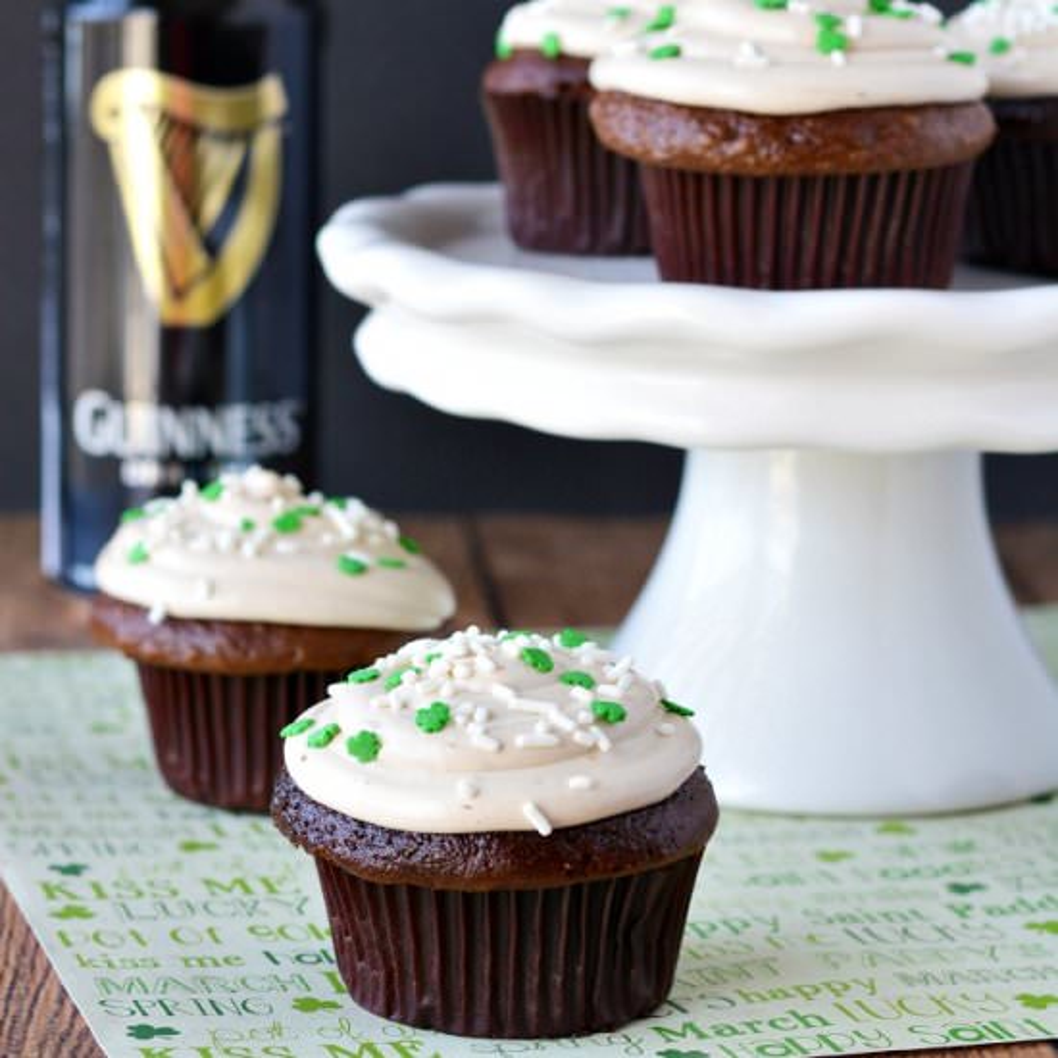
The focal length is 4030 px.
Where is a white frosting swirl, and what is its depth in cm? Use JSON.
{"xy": [493, 737], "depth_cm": 66.5}
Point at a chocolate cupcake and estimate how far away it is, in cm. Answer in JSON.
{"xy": [501, 833], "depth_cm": 65.7}
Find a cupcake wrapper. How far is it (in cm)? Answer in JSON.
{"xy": [512, 951], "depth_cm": 66.5}
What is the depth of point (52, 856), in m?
0.76
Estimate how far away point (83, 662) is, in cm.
91.0
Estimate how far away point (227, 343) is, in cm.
95.4
